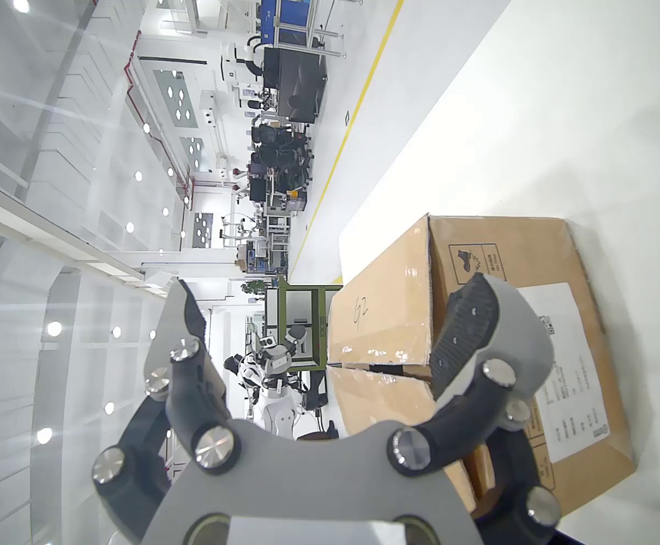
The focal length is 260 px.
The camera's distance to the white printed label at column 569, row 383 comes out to 0.21 meters.
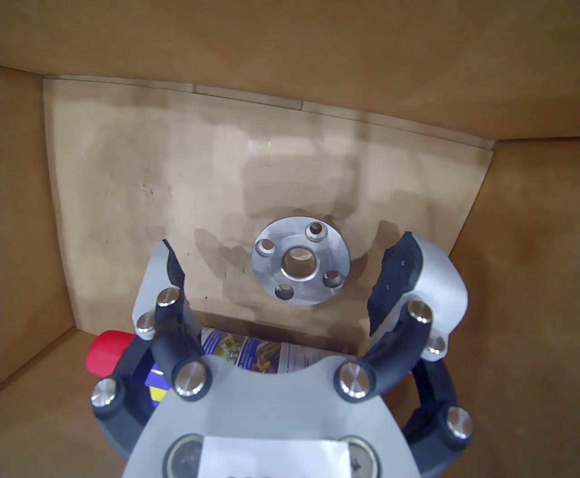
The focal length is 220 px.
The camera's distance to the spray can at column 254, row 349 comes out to 0.14 meters.
